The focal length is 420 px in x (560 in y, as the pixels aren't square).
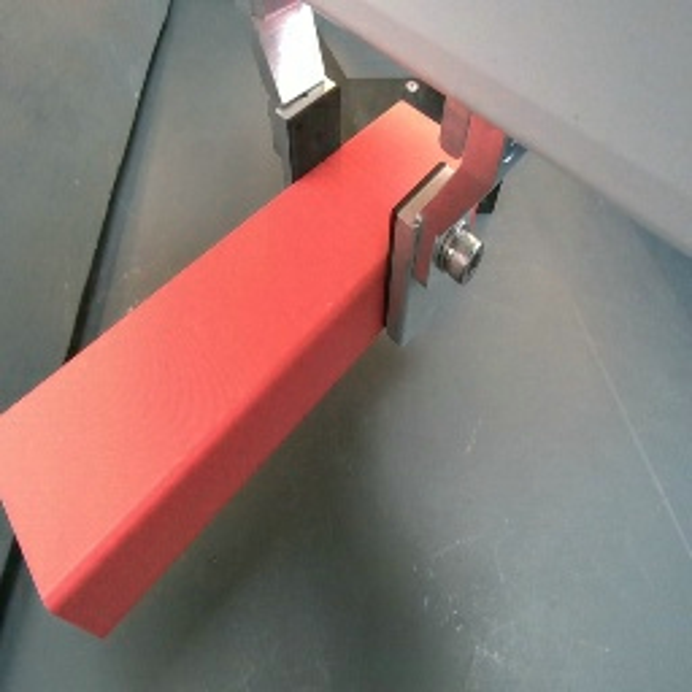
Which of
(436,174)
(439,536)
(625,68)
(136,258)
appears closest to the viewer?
(625,68)

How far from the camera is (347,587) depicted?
0.496 ft

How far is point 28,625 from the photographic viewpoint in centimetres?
14.1

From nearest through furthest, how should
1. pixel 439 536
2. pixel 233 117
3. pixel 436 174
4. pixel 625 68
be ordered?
pixel 625 68
pixel 436 174
pixel 439 536
pixel 233 117

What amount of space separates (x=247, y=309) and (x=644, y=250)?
0.803ft

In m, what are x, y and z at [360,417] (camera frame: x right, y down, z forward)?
(0.010, 0.024, 0.185)

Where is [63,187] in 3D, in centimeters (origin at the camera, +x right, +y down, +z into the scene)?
(-14.1, -6.1, 21.5)

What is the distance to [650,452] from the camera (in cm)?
18.2

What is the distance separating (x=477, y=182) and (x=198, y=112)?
253mm

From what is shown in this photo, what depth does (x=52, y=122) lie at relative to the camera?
0.225m

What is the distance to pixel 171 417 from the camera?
109mm

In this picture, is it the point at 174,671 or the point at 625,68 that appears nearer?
the point at 625,68

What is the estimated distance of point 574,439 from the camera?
184 millimetres

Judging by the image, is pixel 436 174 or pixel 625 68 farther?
pixel 436 174

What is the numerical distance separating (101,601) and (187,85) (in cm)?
30.0

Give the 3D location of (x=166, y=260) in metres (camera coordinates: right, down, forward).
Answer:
(-0.093, -0.035, 0.228)

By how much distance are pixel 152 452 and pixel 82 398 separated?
0.025 meters

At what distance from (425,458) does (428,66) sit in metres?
0.128

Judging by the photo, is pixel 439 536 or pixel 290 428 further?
pixel 439 536

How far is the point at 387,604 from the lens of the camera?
0.488 ft

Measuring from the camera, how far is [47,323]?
0.183 m

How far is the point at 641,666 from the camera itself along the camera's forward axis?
142 millimetres

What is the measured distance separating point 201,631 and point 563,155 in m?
0.148
